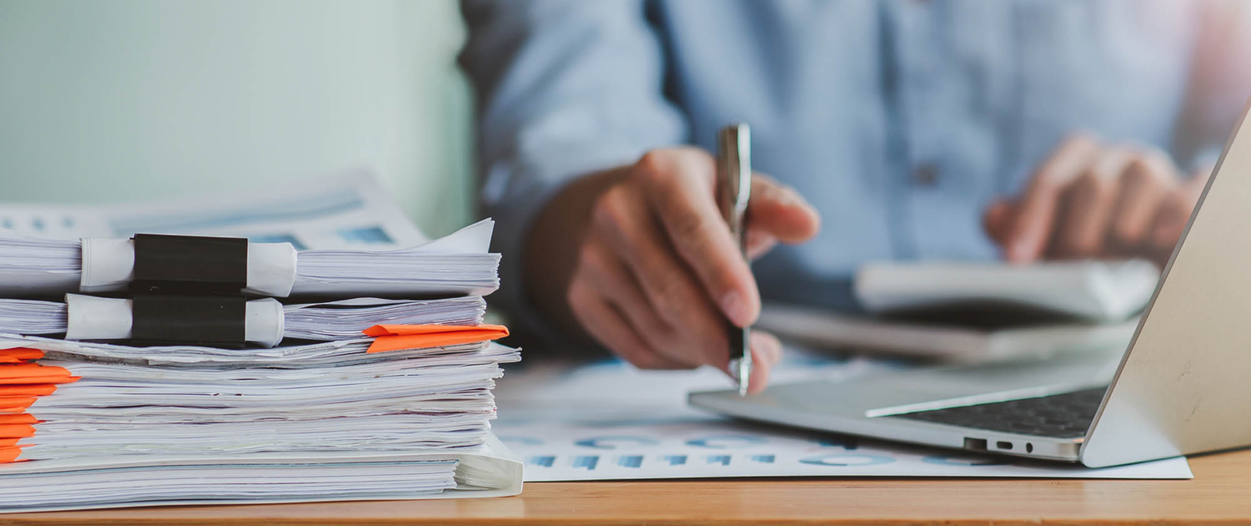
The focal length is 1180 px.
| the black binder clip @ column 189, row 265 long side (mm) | 43 |
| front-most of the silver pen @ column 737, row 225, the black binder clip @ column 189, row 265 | black binder clip |
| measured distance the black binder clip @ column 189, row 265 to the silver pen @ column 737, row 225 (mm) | 319 |
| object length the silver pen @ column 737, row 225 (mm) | 151 |
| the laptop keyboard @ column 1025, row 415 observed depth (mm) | 556 |
